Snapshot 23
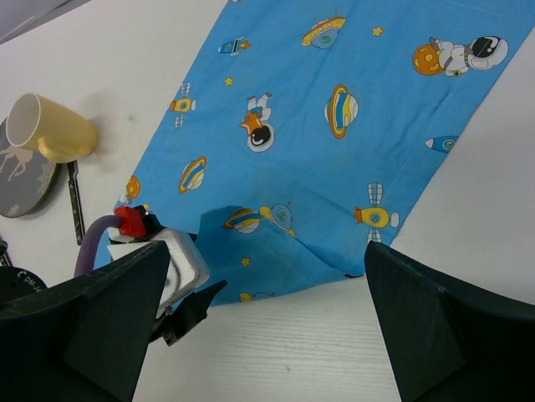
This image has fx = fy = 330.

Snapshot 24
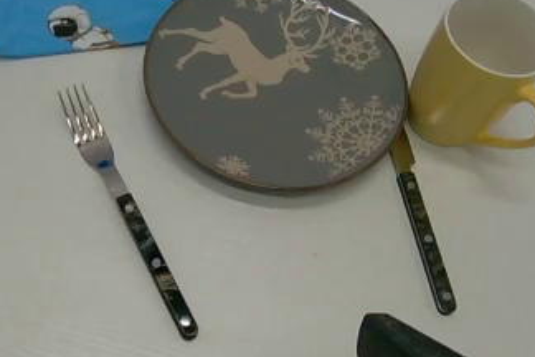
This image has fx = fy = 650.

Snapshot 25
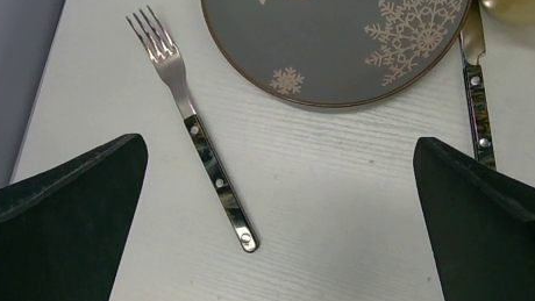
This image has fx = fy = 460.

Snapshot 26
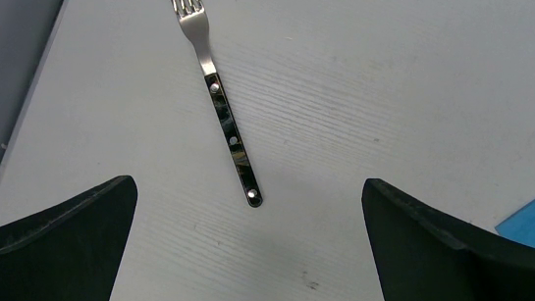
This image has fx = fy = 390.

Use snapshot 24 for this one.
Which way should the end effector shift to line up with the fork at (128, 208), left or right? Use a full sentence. Relative to my fingers, the fork at (128, 208) is on my left.
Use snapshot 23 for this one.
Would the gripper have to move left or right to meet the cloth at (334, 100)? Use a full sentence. The side of the gripper that the cloth at (334, 100) is on is the right.
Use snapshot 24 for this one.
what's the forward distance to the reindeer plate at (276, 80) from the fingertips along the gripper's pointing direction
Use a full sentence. Along where the gripper points, the separation between its tips and the reindeer plate at (276, 80) is 14.2 inches.
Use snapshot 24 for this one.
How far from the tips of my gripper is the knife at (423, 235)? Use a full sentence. The gap from the gripper tips to the knife at (423, 235) is around 14.7 inches.
